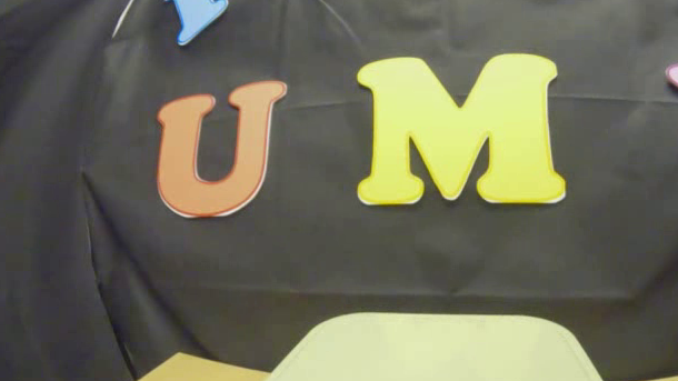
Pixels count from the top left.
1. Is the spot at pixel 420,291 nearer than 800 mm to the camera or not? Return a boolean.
true
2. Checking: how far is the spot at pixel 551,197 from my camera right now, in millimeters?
486
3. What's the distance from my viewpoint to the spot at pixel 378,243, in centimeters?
59.0
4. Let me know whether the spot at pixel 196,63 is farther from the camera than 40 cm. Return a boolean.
true
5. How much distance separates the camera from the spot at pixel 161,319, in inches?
29.6
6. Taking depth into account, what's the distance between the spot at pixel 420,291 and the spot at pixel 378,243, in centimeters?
11.6
